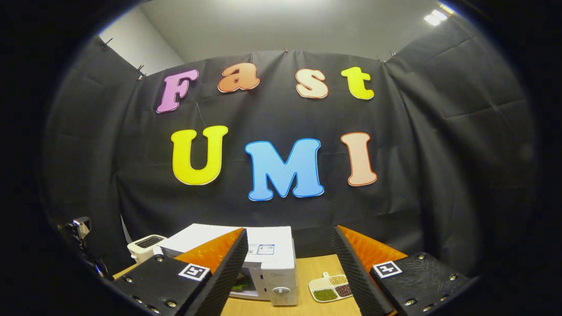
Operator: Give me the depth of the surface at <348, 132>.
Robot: 805 millimetres
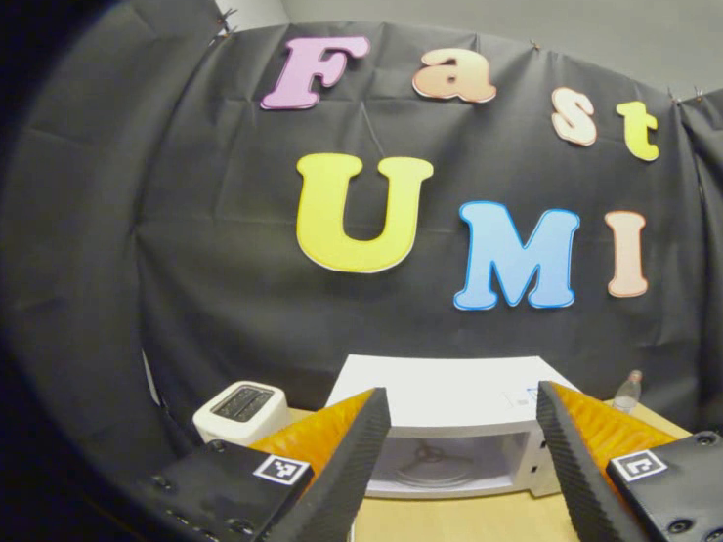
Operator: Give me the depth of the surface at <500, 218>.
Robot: 752 millimetres
